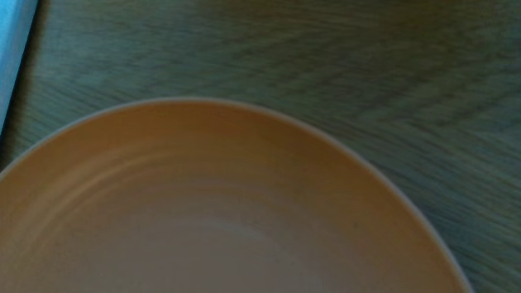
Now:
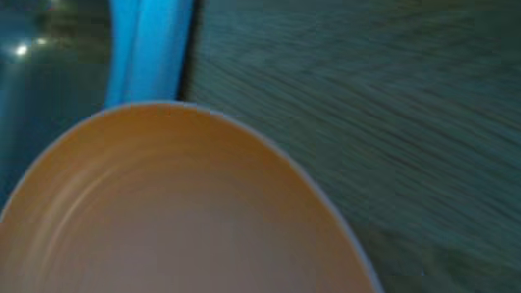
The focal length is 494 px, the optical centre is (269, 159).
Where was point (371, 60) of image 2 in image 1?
[208, 80]
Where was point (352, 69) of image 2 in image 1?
[190, 88]
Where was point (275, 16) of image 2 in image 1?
[115, 38]
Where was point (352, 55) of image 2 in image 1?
[190, 76]
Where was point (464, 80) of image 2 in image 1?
[290, 96]
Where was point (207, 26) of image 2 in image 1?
[44, 49]
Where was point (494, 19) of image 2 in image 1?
[312, 41]
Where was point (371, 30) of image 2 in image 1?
[207, 52]
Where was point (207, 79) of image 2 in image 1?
[43, 102]
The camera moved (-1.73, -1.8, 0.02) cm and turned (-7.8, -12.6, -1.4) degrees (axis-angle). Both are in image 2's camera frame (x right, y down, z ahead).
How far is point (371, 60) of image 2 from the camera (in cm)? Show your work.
Same point in image 1: (208, 80)
Lens distortion: small
Without the rotation = (208, 80) rotated by (7.8, 12.6, 1.4) degrees = (320, 9)
Parallax in x = 320 - 371 = -51 px
Pixels from centre = 320 - 269 = 51 px
Depth = (focal length · move right - pixels from centre · move ahead) / parallax = (494 · (-1.73) - 51 · 0.02) / (-51) = (-854.62 - 1.02) / (-51) = -855.64 / (-51) = 16.8 cm
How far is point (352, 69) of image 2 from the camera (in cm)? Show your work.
Same point in image 1: (190, 88)
Lens distortion: small
Without the rotation = (190, 88) rotated by (7.8, 12.6, 1.4) degrees = (301, 18)
Parallax in x = 301 - 352 = -51 px
Pixels from centre = 301 - 269 = 32 px
Depth = (focal length · move right - pixels from centre · move ahead) / parallax = (494 · (-1.73) - 32 · 0.02) / (-51) = (-854.62 - 0.64) / (-51) = -855.26 / (-51) = 16.8 cm
